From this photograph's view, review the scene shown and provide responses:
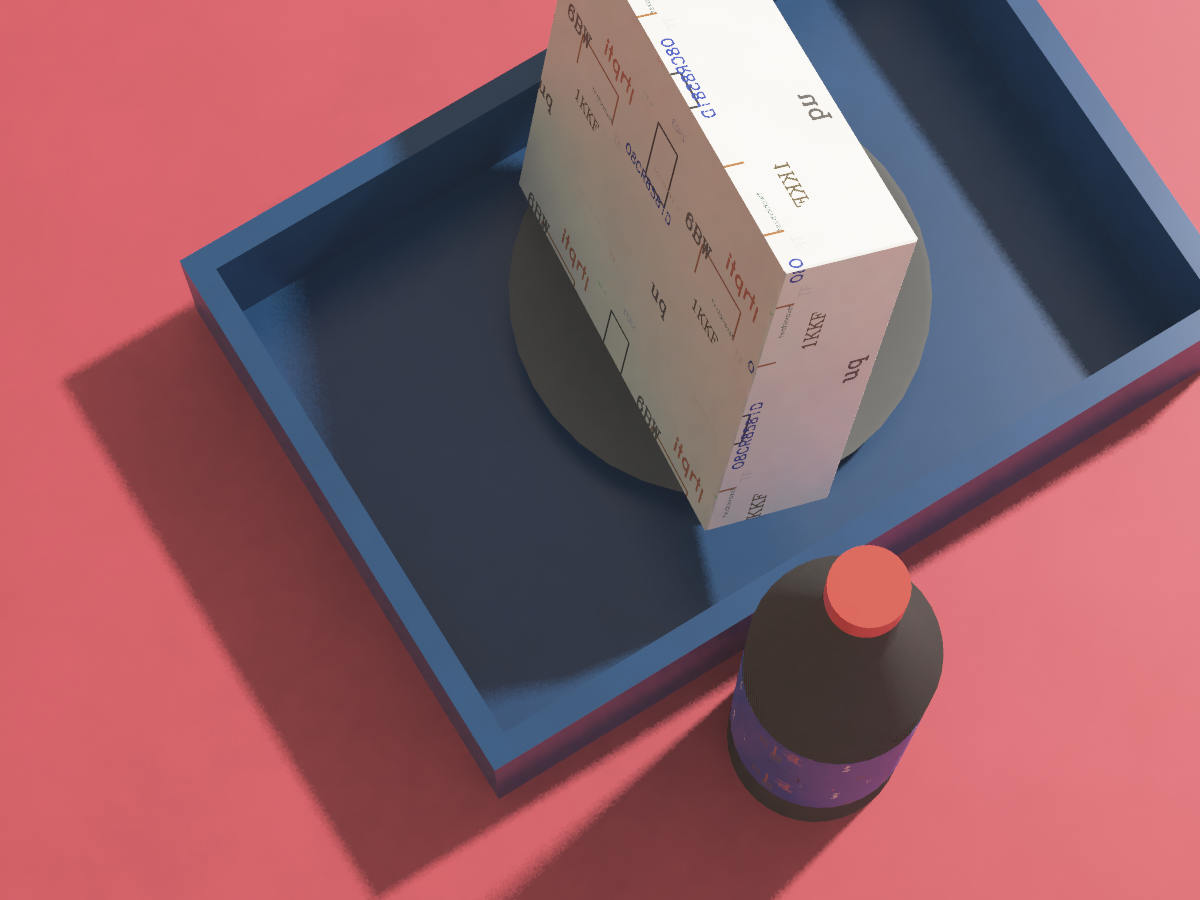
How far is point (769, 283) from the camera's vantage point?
4.401 ft

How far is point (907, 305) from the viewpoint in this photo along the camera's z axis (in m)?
1.559

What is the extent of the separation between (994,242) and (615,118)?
0.747ft

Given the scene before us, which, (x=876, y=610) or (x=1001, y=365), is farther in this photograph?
(x=1001, y=365)

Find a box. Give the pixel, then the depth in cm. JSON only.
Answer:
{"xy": [717, 238], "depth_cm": 137.6}

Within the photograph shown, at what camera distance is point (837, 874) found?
1.514m

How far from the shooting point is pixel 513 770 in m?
1.475

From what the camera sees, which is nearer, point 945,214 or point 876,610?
point 876,610

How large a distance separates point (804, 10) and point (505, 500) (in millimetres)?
269

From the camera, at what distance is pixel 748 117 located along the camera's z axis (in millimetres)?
1372

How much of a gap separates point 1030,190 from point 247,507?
0.382m

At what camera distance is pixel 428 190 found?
1571 millimetres

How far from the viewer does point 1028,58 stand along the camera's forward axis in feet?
5.094

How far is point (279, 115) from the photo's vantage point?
5.251 ft

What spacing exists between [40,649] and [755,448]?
341 mm

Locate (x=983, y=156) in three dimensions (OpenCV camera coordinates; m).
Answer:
(0.175, -0.134, 1.594)

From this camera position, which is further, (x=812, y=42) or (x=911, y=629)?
(x=812, y=42)

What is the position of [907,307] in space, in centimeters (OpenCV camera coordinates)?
(13.7, -6.3, 155.9)
